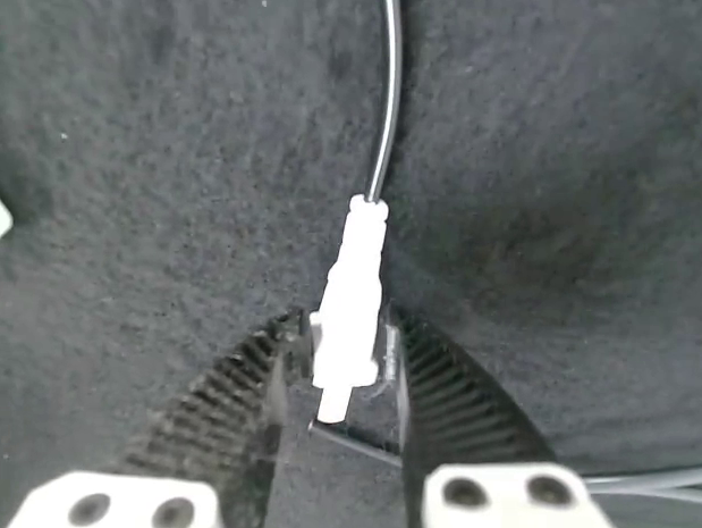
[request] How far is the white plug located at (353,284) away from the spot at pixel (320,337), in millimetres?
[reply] about 16 mm
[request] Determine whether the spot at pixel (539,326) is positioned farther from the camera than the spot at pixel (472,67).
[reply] yes
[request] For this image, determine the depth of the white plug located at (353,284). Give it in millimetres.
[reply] about 111 mm
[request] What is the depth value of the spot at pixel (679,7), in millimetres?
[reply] about 89 mm
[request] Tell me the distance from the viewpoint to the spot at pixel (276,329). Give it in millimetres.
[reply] about 116 mm
